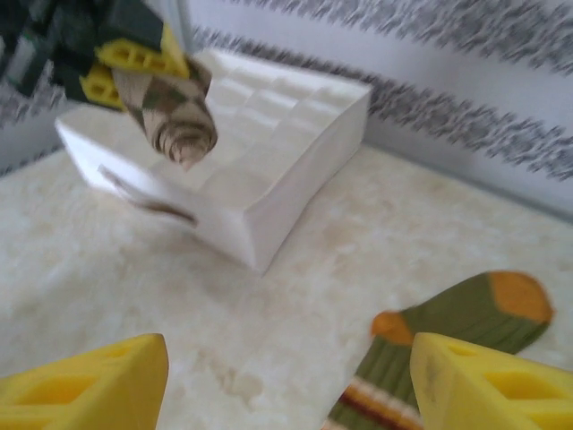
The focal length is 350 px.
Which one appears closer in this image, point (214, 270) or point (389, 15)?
point (214, 270)

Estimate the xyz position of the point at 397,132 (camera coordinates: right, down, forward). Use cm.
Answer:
(19.0, -14.9, 60.5)

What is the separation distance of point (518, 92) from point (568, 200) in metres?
0.17

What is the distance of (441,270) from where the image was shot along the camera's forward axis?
42.5cm

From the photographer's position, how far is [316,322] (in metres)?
0.38

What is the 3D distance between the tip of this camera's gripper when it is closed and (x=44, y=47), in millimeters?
221

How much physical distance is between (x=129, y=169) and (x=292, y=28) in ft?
1.32

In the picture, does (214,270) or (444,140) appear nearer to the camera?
(214,270)

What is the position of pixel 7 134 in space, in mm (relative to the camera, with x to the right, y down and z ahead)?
(-482, -145, 602)

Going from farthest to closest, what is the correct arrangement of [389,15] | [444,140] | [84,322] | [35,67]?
[444,140], [389,15], [84,322], [35,67]

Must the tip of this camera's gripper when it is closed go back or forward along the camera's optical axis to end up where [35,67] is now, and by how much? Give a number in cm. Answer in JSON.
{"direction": "forward", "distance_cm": 11.5}

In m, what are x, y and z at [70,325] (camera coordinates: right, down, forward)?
(-0.230, 0.114, 0.371)

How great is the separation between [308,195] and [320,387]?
0.769ft

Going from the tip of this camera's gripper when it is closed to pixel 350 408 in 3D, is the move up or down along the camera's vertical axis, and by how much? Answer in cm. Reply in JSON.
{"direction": "down", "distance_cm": 12.9}

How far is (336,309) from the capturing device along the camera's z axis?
0.39 m

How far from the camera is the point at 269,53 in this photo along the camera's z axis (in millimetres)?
681

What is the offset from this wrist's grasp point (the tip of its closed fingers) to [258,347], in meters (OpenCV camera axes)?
(-0.029, 0.094, 0.262)

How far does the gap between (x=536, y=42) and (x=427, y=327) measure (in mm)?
371

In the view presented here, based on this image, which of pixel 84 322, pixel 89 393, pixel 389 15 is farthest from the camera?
pixel 389 15

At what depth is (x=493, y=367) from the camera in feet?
0.23

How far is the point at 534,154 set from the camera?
1.621 feet

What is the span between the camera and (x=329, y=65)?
61.6cm

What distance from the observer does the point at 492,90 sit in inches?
19.01

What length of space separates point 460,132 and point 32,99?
72.1 centimetres

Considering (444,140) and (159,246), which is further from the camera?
(444,140)

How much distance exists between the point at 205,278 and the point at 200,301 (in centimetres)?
3.1

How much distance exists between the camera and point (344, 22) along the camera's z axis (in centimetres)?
55.8
